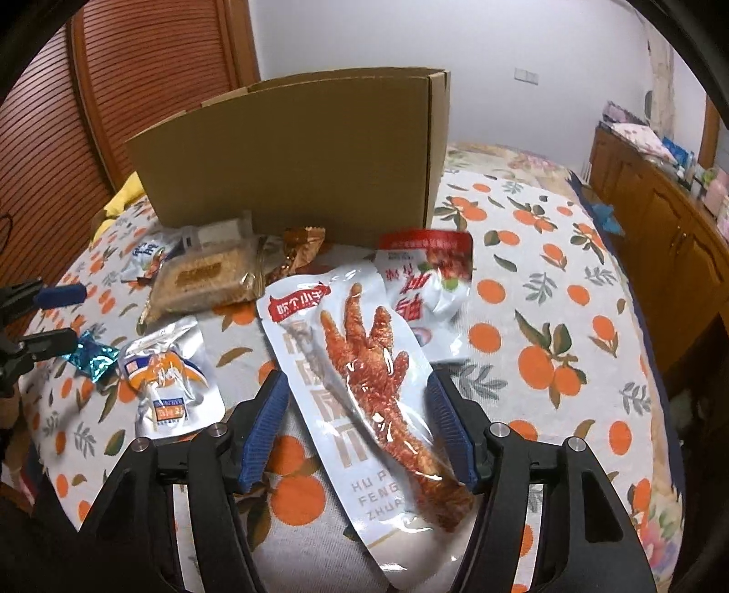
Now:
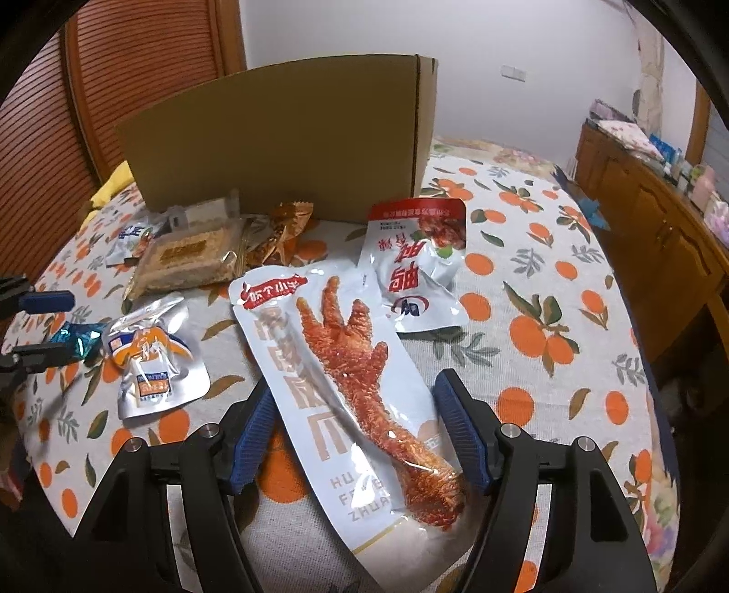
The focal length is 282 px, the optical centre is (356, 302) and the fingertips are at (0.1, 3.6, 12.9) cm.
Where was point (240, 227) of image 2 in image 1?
[254, 248]
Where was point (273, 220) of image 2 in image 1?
[285, 244]
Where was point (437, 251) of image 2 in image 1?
[442, 283]
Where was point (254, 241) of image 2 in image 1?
[268, 265]
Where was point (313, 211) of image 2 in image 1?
[325, 237]
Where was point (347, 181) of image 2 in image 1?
[359, 206]
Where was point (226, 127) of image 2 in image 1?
[237, 148]
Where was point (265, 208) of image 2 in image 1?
[278, 228]
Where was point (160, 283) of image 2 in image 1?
[177, 305]
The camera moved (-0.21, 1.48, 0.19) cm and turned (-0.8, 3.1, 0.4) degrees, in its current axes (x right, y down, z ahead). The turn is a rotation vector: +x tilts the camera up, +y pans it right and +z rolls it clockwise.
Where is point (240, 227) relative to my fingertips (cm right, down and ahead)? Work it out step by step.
Match in image 1: (254, 248)
Lens distortion: too large to triangulate
Depth ≈ 17.9 cm
Right of the camera ≈ -8.1 cm
Down from the camera ≈ -5.2 cm
Offset = (right, down, depth) − fingertips = (-8.1, -5.2, 17.9) − (0.1, 3.6, 12.9) = (-8.2, -8.8, 5.0) cm
Between the fingers? no
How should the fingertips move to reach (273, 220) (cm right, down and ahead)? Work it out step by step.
Match in image 1: (285, 244)
Lens distortion: too large to triangulate
Depth ≈ 18.5 cm
Right of the camera ≈ -5.9 cm
Down from the camera ≈ -5.8 cm
Offset = (right, down, depth) − fingertips = (-5.9, -5.8, 18.5) − (0.1, 3.6, 12.9) = (-6.0, -9.4, 5.6) cm
Between the fingers? no
